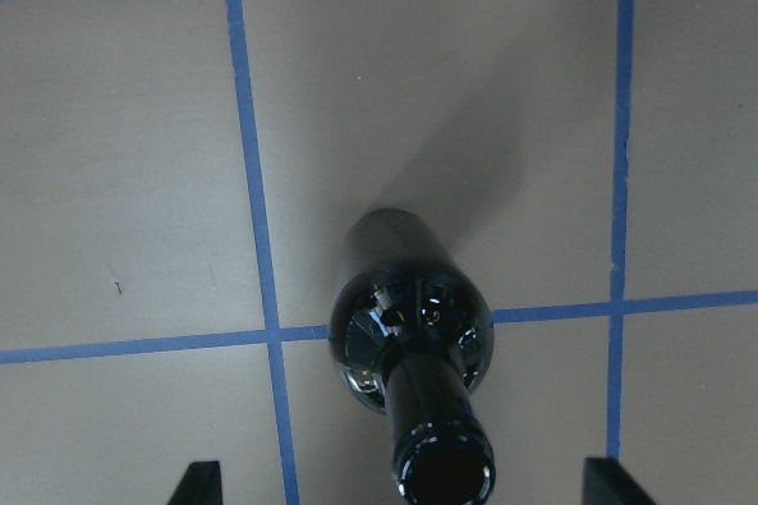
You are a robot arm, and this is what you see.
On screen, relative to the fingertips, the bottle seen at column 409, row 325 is higher.
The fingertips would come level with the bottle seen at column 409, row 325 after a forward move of 0.076 m.
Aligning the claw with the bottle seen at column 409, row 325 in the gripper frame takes 0.010 m to the right and 0.024 m up.
